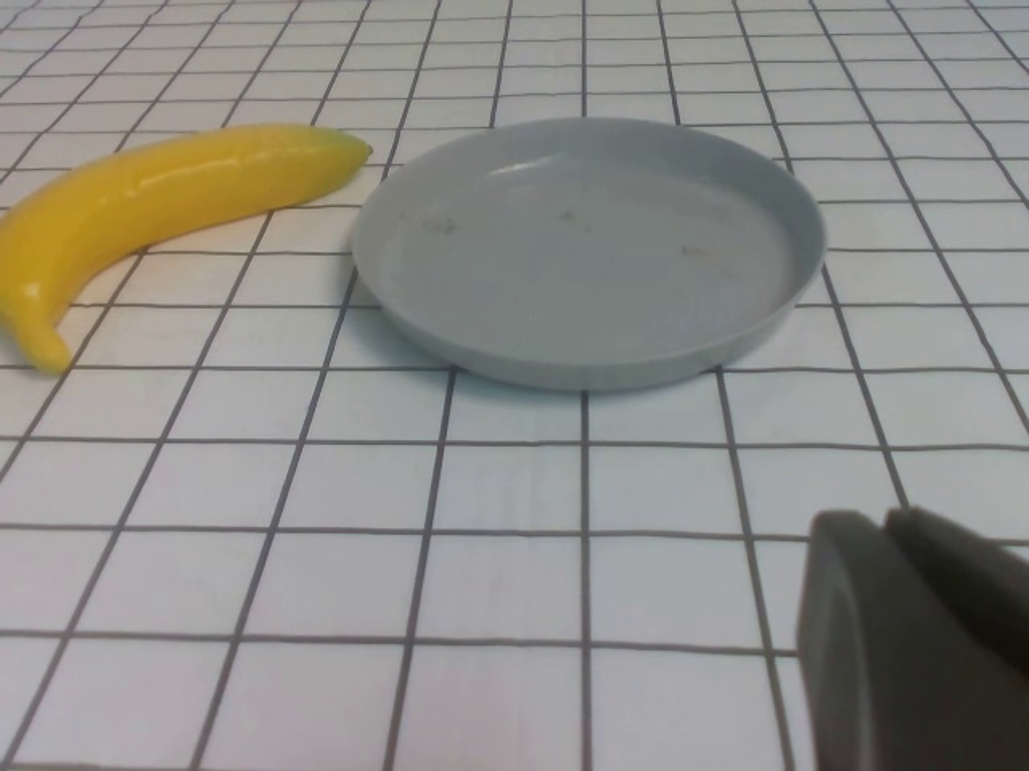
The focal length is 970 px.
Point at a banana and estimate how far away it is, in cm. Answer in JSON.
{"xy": [159, 183], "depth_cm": 41.3}
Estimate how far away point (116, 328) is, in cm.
39.8
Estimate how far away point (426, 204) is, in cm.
44.9
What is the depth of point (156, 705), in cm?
26.3
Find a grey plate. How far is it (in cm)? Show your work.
Position in the image: (586, 243)
Opposite edges: (352, 254), (824, 254)
Size in the image = 824 − 352 = 472 px
True size ≈ 18.9 cm
Distance from the camera = focal length × true size ÷ size in the image = 970 × 18.9 ÷ 472 = 38.8 cm
